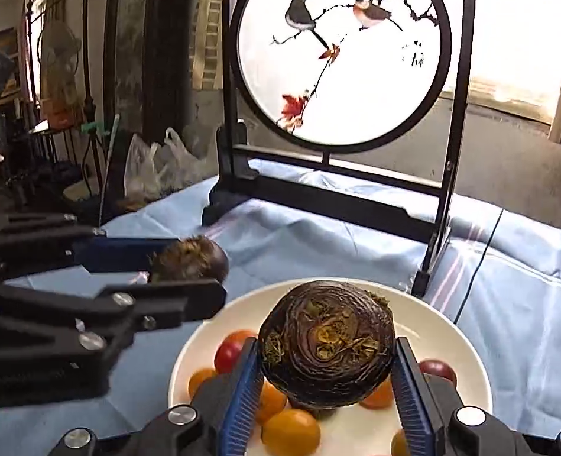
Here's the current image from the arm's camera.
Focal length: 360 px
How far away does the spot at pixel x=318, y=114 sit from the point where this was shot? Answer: 46.9 cm.
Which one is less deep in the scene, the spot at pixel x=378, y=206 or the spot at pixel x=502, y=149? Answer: The spot at pixel x=378, y=206.
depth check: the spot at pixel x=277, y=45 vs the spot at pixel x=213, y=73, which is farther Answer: The spot at pixel x=213, y=73.
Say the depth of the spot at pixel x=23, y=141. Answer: 313.3 cm.
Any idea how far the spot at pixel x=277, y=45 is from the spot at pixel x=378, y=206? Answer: 26.0 cm.
